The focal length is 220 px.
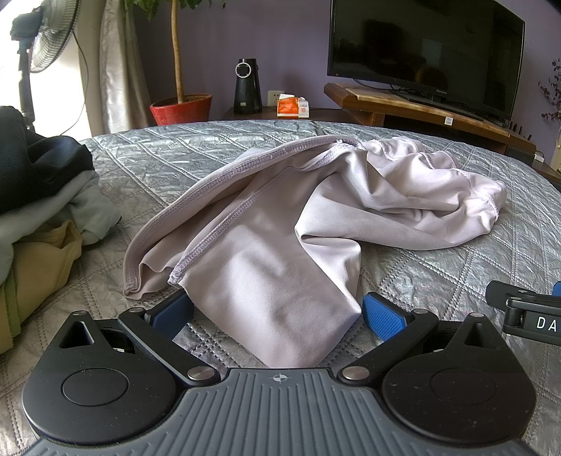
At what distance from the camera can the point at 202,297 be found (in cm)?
11.3

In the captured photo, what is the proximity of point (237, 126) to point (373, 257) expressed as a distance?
0.352 metres

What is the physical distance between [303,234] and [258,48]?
4.094 feet

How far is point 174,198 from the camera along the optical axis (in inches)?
8.65

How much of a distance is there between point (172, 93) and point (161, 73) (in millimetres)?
151

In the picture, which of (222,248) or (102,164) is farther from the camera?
(102,164)

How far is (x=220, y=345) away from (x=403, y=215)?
0.561 ft

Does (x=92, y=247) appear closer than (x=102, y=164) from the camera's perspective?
Yes

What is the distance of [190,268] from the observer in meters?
0.117

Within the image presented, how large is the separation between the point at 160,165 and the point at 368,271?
29.1 cm

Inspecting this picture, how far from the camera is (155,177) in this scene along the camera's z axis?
252mm

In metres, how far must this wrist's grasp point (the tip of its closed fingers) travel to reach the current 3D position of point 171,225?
0.078

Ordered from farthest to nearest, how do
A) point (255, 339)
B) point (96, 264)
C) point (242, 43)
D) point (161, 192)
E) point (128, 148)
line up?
1. point (242, 43)
2. point (128, 148)
3. point (161, 192)
4. point (96, 264)
5. point (255, 339)

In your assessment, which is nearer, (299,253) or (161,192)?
(299,253)

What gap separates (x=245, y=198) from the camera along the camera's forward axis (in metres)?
0.143

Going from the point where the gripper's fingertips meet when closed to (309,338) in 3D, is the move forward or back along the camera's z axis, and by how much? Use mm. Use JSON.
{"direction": "back", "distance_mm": 25}

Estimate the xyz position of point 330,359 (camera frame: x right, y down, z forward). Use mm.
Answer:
(32, 74, 107)

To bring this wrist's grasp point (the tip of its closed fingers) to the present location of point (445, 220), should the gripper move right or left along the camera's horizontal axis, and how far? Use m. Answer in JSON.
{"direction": "right", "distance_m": 0.158}

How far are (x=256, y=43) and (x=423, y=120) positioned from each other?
94.9cm

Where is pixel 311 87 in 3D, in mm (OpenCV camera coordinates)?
(217, -834, 1095)

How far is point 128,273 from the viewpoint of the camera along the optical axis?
12.6cm

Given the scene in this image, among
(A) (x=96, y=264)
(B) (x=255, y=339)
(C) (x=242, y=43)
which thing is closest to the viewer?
(B) (x=255, y=339)

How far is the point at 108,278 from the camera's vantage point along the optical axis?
0.462 feet

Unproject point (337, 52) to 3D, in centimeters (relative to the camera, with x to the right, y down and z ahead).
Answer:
(24.0, -66.9, 60.9)

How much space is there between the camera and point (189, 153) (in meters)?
0.301

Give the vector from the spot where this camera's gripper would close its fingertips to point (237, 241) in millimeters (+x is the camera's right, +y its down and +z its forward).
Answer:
(-22, -27, 1)

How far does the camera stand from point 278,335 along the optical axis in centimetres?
10.4
